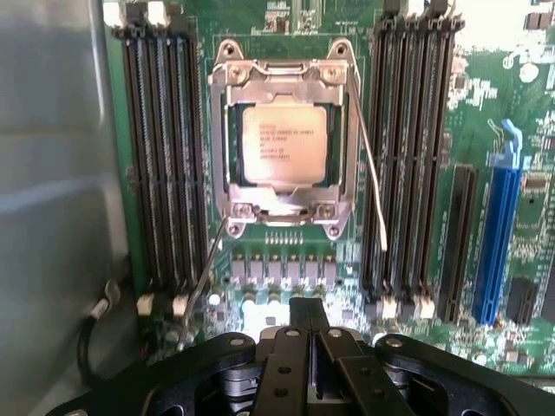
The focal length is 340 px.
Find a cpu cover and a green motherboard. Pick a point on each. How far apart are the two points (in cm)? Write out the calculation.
Cpu cover: at (281, 80), depth: about 16.6 cm
Green motherboard: at (486, 78), depth: about 16.8 cm
Offset across the image: about 10.2 cm
Depth offset = 16.8 - 16.6 = 0.2 cm
Distance = sqrt(offset across the image^2 + depth offset^2) = sqrt(10.2^2 + 0.2^2) = 10.2 cm
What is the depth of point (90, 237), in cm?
17.1
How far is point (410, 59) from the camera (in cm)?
16.4
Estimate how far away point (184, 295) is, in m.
0.194
